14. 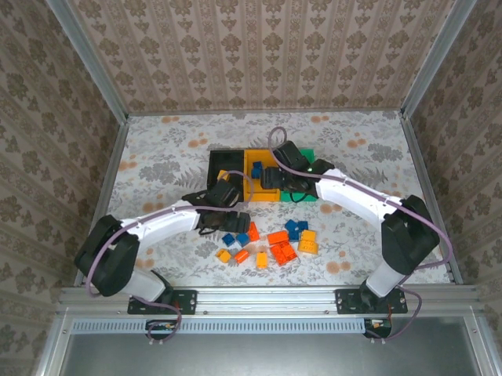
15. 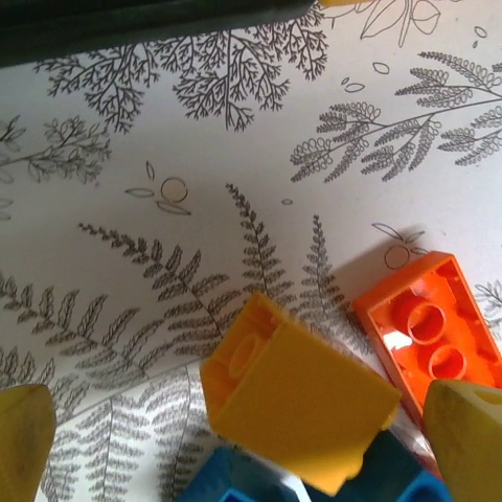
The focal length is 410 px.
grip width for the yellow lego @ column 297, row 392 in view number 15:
3.2 centimetres
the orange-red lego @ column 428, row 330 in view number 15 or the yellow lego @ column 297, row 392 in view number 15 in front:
The yellow lego
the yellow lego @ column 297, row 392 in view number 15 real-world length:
4.8 centimetres
